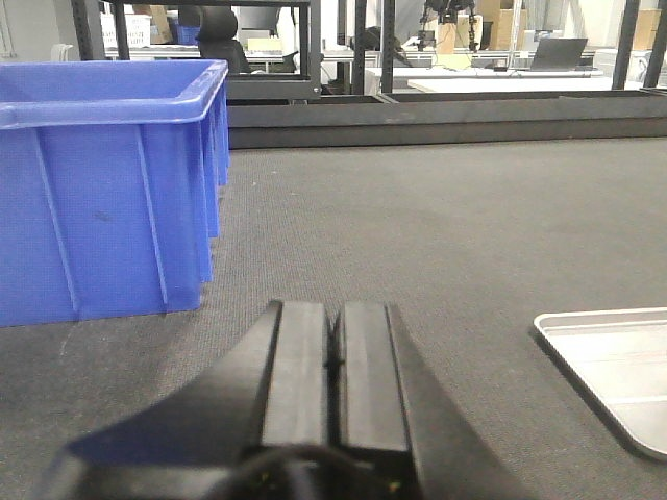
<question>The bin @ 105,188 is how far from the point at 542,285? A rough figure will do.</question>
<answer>The distance is about 372 millimetres.</answer>
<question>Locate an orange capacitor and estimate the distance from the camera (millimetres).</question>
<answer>No orange capacitor in view, so I can't say.</answer>
